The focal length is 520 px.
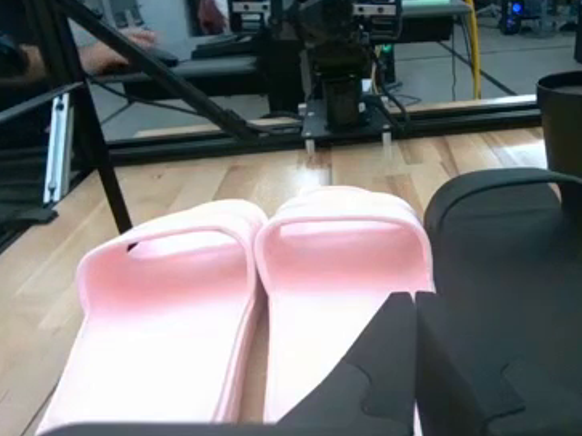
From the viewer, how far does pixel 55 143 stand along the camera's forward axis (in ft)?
2.377

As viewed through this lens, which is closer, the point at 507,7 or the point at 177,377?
the point at 177,377

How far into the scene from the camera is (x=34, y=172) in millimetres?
772

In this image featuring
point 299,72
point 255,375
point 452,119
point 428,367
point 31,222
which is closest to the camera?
point 428,367

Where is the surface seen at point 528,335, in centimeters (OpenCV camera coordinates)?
(11.1, 5.5, 23.0)

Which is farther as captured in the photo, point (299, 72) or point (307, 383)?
point (299, 72)

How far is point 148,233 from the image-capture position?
0.310 m

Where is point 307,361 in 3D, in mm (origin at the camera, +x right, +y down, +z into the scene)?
(8, 67, 244)

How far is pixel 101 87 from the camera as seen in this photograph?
826mm

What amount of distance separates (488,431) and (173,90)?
0.754 meters

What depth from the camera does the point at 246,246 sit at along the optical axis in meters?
0.302

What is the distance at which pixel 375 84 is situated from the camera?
2.672 feet

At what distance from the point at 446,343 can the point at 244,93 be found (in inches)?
42.95

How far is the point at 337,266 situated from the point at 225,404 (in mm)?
99

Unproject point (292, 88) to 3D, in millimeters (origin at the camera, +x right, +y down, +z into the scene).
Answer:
(7, -259, 1067)

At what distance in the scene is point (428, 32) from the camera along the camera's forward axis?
102.7cm

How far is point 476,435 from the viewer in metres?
0.062

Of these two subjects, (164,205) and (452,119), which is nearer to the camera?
(164,205)

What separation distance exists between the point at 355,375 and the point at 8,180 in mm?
810

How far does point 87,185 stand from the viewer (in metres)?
0.727

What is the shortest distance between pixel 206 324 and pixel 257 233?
0.059 meters

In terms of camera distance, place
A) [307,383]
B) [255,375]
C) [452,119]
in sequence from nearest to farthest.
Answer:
[307,383]
[255,375]
[452,119]

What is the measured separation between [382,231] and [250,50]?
3.042 feet
